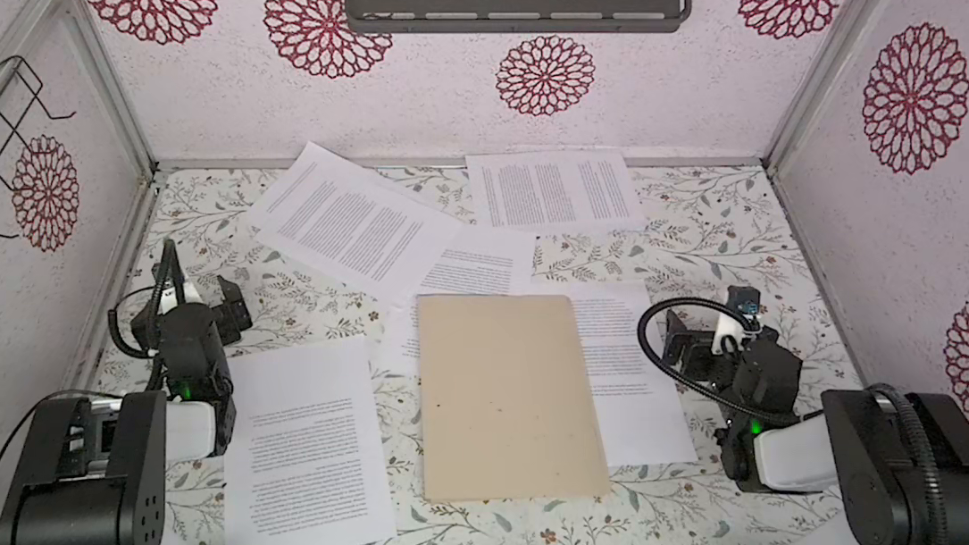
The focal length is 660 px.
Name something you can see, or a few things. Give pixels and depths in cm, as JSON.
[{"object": "white printed sheet", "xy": [577, 193], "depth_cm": 119.4}]
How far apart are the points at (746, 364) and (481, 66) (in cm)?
63.5
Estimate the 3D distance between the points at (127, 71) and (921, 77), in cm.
120.9
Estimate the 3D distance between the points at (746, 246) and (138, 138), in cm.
108.4
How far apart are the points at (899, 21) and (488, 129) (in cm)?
64.4
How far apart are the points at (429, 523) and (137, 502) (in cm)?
46.3
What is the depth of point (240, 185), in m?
1.211
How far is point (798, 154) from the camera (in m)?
1.228
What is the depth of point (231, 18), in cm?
104.8
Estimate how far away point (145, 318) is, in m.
0.833
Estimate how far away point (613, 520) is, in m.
0.836
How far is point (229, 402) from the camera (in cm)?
74.0
